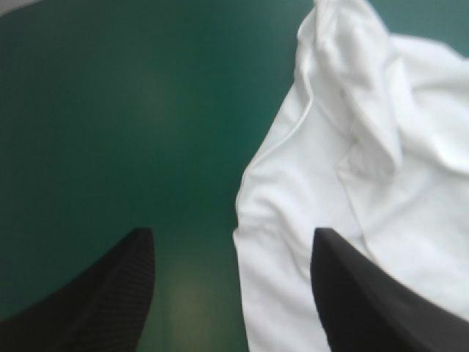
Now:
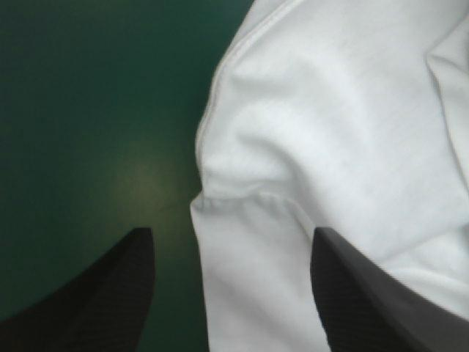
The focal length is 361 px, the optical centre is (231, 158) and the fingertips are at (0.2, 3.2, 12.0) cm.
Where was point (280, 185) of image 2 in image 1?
[273, 220]
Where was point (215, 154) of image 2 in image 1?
[244, 205]
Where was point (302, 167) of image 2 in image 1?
[283, 213]
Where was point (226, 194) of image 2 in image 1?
[249, 224]
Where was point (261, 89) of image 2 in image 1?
[262, 179]
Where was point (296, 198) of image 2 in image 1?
[281, 229]
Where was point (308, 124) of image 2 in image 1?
[284, 193]
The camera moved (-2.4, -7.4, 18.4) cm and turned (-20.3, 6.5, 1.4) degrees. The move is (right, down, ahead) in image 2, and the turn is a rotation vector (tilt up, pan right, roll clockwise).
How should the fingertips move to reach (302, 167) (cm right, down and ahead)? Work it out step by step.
Match in image 1: (283, 213)
Lens distortion: small
Without the rotation = (283, 213) rotated by (20.3, -6.5, -1.4) degrees = (241, 83)
Disparity in y = 83 − 167 = -84 px
Pixels from centre = 83 − 158 = -75 px
Depth = (focal length × move down − pixels from centre × move ahead) / disparity = (361 × (-7.4) − (-75) × 18.4) / (-84) = (-2671.4 − (-1380)) / (-84) = -1291.4 / (-84) = 15.4 cm
Right of the camera = (x − centre x) × depth / focal length = (302 − 231) × 15.4 / 361 = 3.0 cm
Down from the camera = (y − centre y) × depth / focal length = (167 − 158) × 15.4 / 361 = 0.4 cm
Offset = (right, down, depth) − fingertips = (3.0, 0.4, 15.4) − (0.2, 3.2, 12.0) = (2.8, -2.8, 3.4) cm
Between the fingers? no
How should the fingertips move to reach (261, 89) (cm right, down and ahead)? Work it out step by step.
Match in image 1: (262, 179)
Lens distortion: small
Without the rotation = (262, 179) rotated by (20.3, -6.5, -1.4) degrees = (220, 48)
Disparity in x = 220 − 261 = -41 px
Pixels from centre = 220 − 231 = -11 px
Depth = (focal length × move right − pixels from centre × move ahead) / disparity = (361 × (-2.4) − (-11) × 18.4) / (-41) = (-866.4 − (-202.4)) / (-41) = -664 / (-41) = 16.2 cm
Right of the camera = (x − centre x) × depth / focal length = (261 − 231) × 16.2 / 361 = 1.3 cm
Down from the camera = (y − centre y) × depth / focal length = (89 − 158) × 16.2 / 361 = -3.1 cm
Offset = (right, down, depth) − fingertips = (1.3, -3.1, 16.2) − (0.2, 3.2, 12.0) = (1.1, -6.3, 4.2) cm
Between the fingers? no
